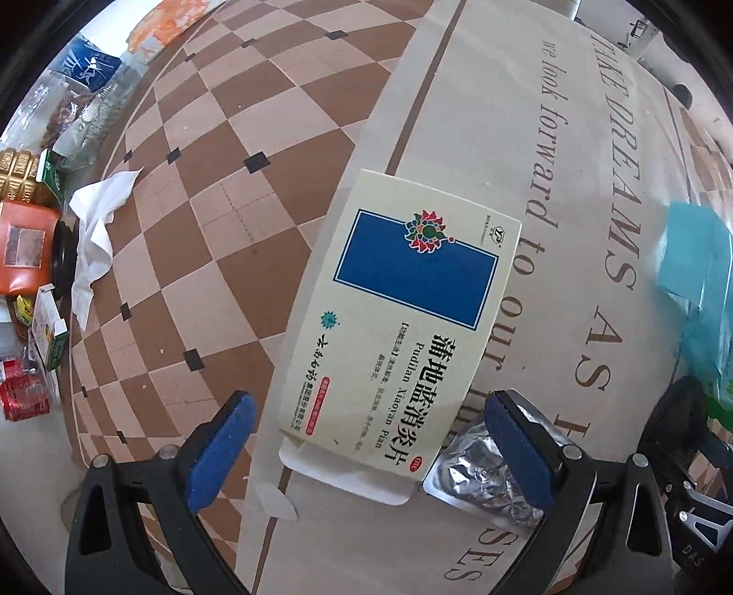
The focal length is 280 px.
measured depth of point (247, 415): 94 millimetres
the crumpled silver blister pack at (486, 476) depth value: 99 millimetres
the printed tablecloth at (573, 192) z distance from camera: 101 millimetres
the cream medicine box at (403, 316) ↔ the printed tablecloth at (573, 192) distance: 106 millimetres
